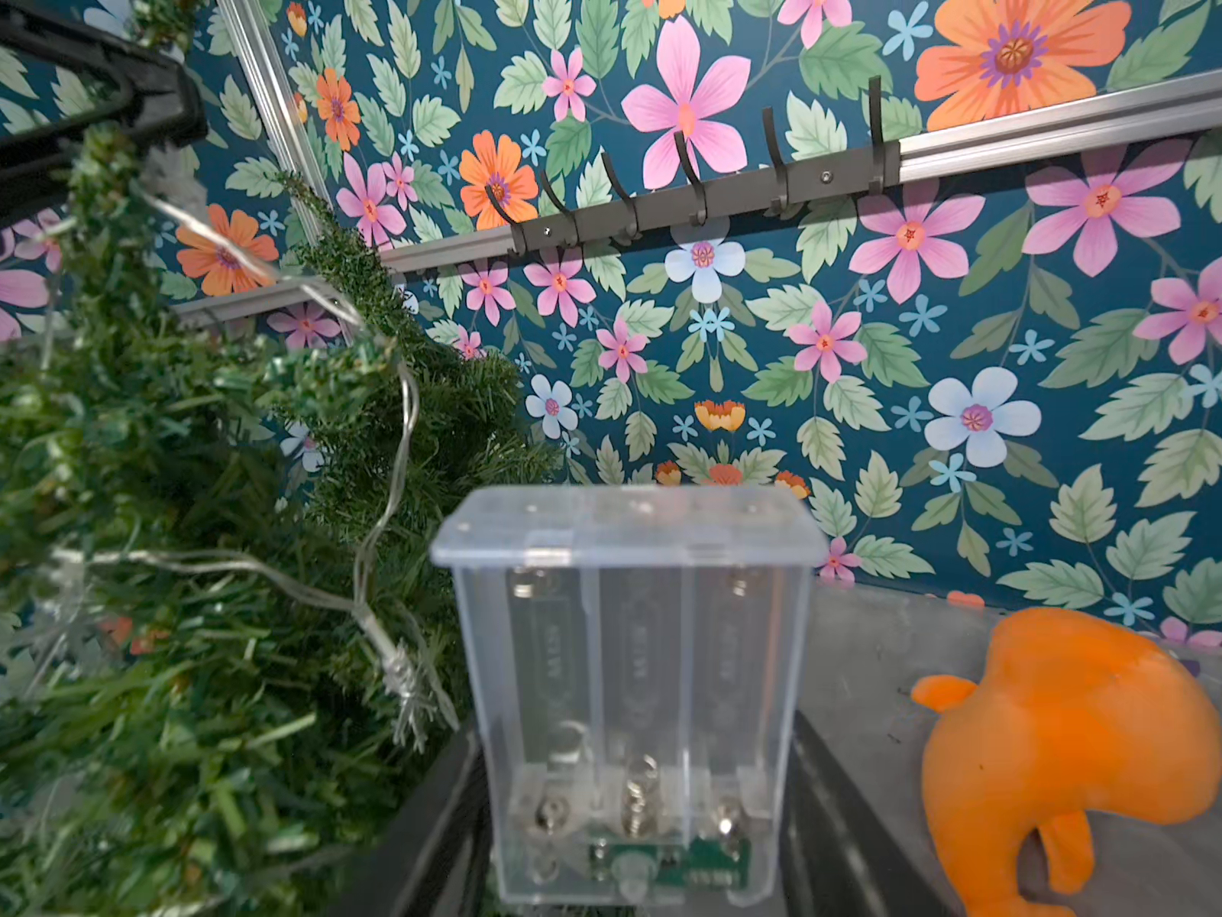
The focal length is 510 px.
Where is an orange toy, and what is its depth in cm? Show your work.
Location: (1082, 727)
Edge pixels: (935, 843), (1180, 664)
Size in the image = √((1180 − 935)² + (843 − 664)²) = 303 px
Physical size ≈ 18.0 cm
Depth = focal length × physical size ÷ size in the image = 510 × 18.0 ÷ 303 = 30.3 cm
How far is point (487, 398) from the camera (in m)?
0.386
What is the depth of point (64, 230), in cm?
12.2
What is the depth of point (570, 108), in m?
0.522
